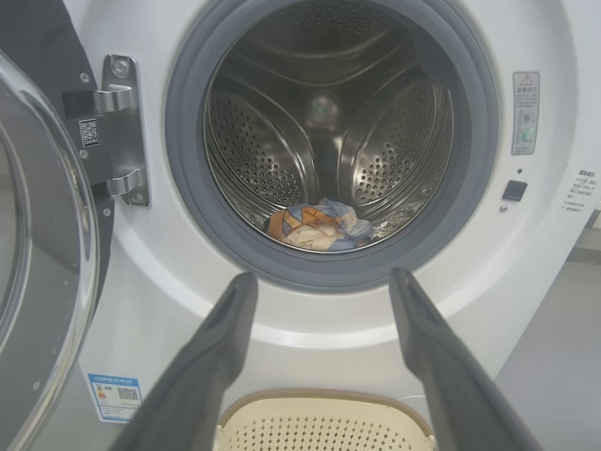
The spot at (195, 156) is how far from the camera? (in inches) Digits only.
13.1
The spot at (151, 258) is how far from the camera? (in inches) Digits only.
14.9
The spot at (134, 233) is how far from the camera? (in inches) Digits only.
14.5
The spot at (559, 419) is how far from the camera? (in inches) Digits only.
23.2
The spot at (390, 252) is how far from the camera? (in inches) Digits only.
15.7
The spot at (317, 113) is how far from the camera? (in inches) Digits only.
25.4
